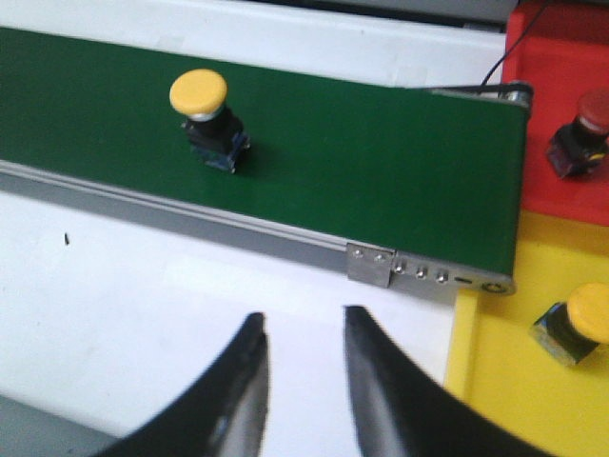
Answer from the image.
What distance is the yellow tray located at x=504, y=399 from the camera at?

0.333 m

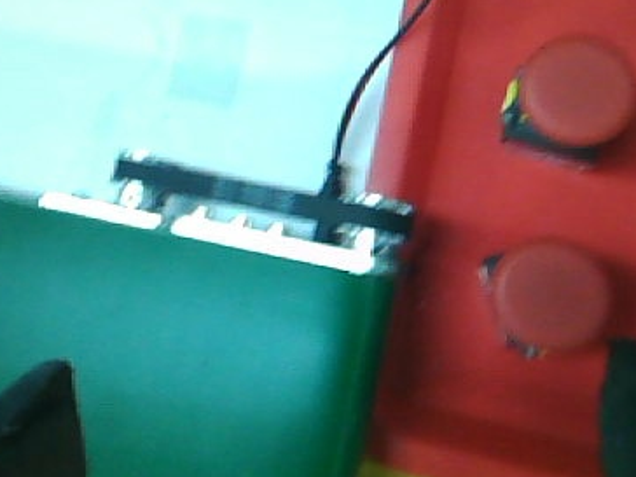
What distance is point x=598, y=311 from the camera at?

0.270 m

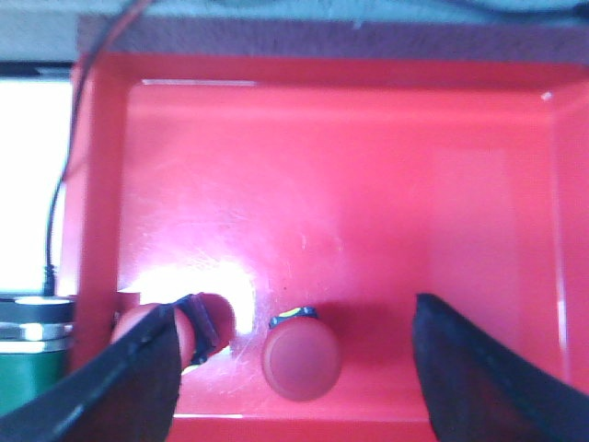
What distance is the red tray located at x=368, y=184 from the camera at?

0.301 m

